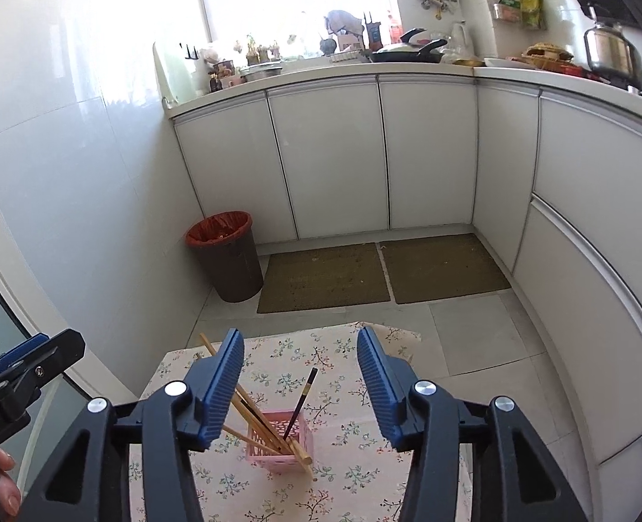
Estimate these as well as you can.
**Distance between the surface at 195,469 and the surface at 288,62 please
I need it in metres.**
Looks like 1.675 meters.

**Distance between the surface at 375,282 and the surface at 329,218 please
I need it in metres.**
Looks like 0.335 meters.

**Distance between the surface at 468,418 and the surface at 275,49 please
I need it in metres.**
Looks like 1.700 meters.

**How far from the camera would you say the surface at 468,418 is? I need it in metres.**
It's 0.067 meters away.

